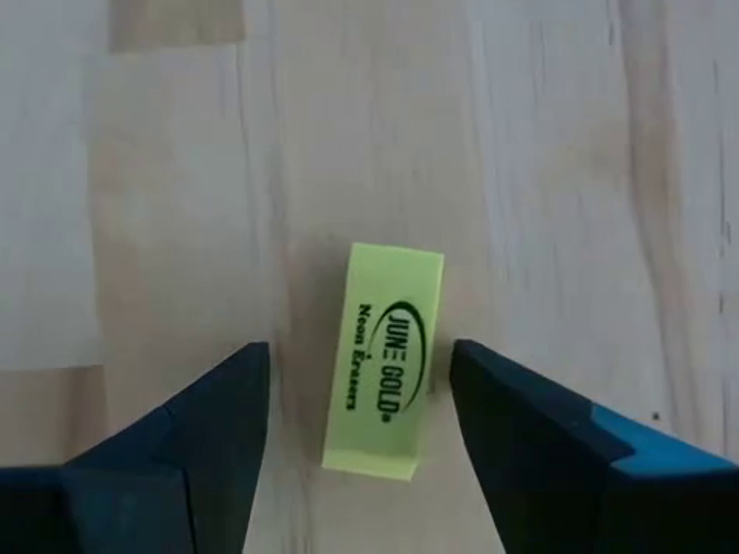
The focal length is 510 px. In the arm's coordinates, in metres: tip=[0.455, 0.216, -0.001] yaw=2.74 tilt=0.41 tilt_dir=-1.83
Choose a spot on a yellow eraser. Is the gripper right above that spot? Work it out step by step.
Yellow eraser: at (384, 357)
Where the gripper would land: (368, 361)
Error right in the image ≈ 0.003 m
Error up in the image ≈ 0.001 m
Image right, in the arm's axes = (cos(yaw), sin(yaw)) = (cos(2.74), sin(2.74)) = (-0.920, 0.391)
Image up, in the arm's axes = (-sin(yaw), cos(yaw)) = (-0.391, -0.920)
Move = error right × image right + error up × image up = 0.003 × (-0.920, 0.391) + 0.001 × (-0.391, -0.920) = (-0.003, 0.000) m
Target = tip + move = (0.455, 0.216) + (-0.003, 0.000) = (0.452, 0.216) m
Length of the move = √((-0.003)² + 0.000²) = 0.003 m
Lined up (within 0.02 m)? 0.003 < 0.02, so yes
